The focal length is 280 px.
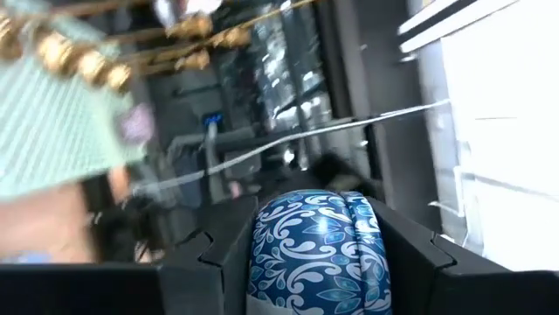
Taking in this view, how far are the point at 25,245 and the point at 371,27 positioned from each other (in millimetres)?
3346

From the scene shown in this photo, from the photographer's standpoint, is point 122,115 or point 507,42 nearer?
point 122,115

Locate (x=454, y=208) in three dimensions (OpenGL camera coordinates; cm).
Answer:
(191.0, -53.5, -310.4)

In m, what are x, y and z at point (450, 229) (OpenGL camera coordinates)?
(1.956, -0.805, -3.260)

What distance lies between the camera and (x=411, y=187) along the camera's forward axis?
3302 mm

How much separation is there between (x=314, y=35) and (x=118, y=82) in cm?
328.0

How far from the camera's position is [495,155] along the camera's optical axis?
2.430 meters

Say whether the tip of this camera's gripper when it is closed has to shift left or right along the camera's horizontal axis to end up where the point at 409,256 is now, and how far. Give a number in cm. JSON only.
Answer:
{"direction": "right", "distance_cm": 2.1}

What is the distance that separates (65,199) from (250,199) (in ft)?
1.804

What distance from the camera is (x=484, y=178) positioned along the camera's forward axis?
2.606 metres

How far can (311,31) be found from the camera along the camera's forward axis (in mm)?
3389

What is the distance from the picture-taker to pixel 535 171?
2.106 metres

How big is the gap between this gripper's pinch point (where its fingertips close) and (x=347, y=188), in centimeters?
11.7

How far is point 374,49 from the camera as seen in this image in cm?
306.7

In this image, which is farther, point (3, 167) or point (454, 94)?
point (454, 94)

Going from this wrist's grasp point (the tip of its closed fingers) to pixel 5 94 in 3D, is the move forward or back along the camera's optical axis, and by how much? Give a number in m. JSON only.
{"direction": "forward", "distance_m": 0.160}

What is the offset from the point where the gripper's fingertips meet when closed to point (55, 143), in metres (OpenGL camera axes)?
(-0.268, 0.038, -0.209)

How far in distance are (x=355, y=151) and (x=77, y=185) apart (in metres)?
3.413

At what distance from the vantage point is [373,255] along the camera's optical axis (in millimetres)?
75

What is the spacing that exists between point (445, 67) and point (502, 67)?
61.7cm

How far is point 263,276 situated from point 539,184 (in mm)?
2815

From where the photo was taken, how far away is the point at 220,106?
3.444 metres

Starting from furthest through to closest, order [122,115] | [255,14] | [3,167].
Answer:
[255,14]
[122,115]
[3,167]

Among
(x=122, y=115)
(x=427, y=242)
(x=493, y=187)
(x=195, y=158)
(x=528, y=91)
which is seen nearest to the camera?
(x=427, y=242)

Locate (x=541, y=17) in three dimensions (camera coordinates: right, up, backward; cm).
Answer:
(169.2, 93.5, -183.3)

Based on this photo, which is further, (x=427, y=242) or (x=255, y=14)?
(x=255, y=14)

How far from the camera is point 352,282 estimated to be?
0.235 feet
